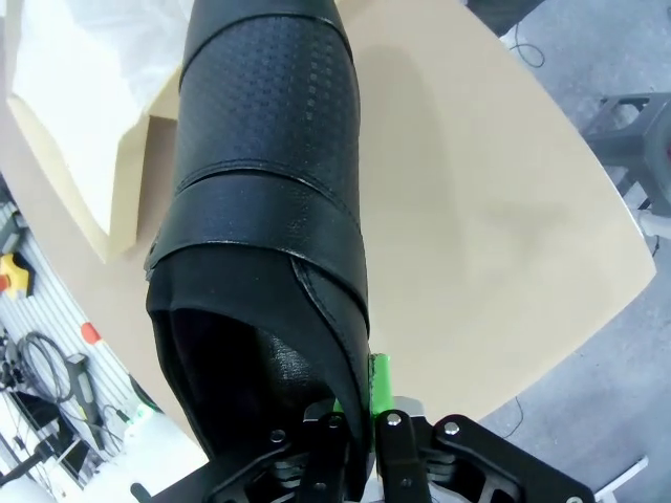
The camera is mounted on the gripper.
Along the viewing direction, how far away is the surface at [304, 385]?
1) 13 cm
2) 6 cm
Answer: 1
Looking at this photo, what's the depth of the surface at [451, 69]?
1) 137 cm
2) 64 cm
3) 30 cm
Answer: 3
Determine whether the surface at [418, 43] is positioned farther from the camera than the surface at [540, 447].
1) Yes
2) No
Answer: 2
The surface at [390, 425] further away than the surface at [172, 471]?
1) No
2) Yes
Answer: 1
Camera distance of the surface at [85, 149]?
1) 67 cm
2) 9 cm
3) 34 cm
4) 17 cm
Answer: 3
